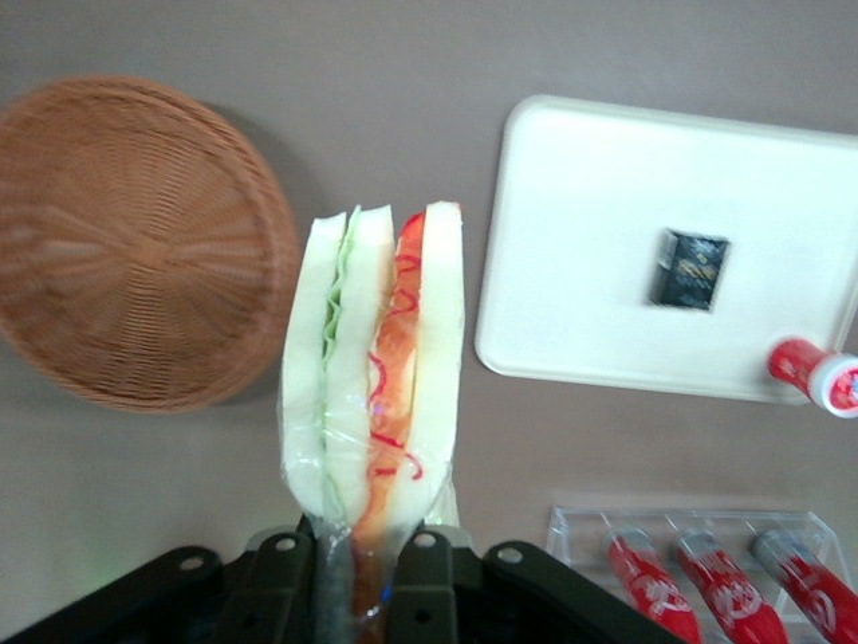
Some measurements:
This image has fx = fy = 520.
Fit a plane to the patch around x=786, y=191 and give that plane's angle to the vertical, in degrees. about 90 deg
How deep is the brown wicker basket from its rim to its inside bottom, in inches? about 1.8 inches
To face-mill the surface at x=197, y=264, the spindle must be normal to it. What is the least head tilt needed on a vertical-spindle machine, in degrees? about 3 deg
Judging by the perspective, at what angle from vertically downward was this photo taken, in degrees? about 16 deg
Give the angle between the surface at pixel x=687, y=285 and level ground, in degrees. about 5 deg
